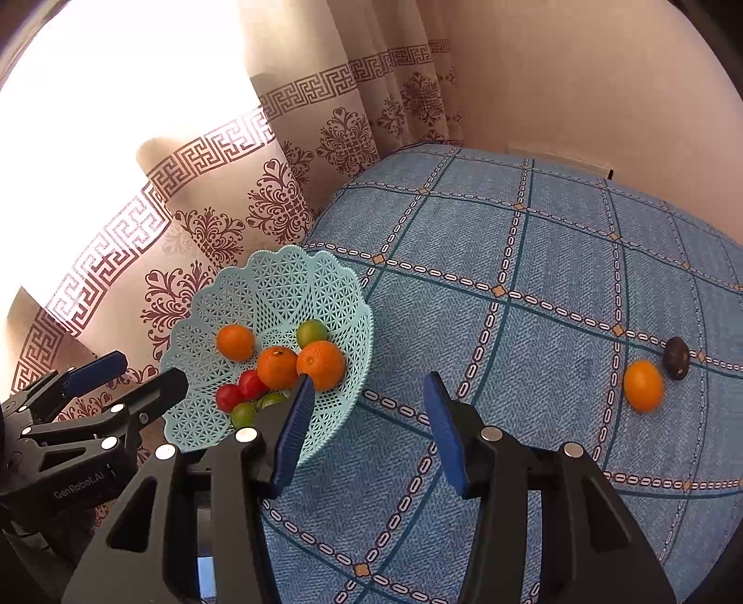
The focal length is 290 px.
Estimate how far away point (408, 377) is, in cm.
22.3
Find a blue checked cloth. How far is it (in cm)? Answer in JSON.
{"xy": [524, 279], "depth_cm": 23.9}
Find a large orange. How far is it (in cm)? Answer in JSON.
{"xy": [236, 340], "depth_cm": 25.0}
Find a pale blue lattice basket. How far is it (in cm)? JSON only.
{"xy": [284, 288], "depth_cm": 28.3}
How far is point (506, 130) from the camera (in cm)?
79.1
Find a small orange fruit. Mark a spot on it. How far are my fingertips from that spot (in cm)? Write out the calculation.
Where the fingertips would meet: pixel (371, 385), depth ≈ 12.9 cm
Small orange fruit: pixel (321, 359), depth ≈ 20.8 cm
Ahead = object depth - fingertip depth = 20.8 - 12.9 = 7.9 cm
Right of the fingertips ≈ -3.7 cm
Down from the fingertips ≈ 0.3 cm
Total distance = sqrt(ahead^2 + right^2 + down^2) = sqrt(7.9^2 + (-3.7)^2 + 0.3^2) = 8.7 cm
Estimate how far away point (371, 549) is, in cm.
14.8
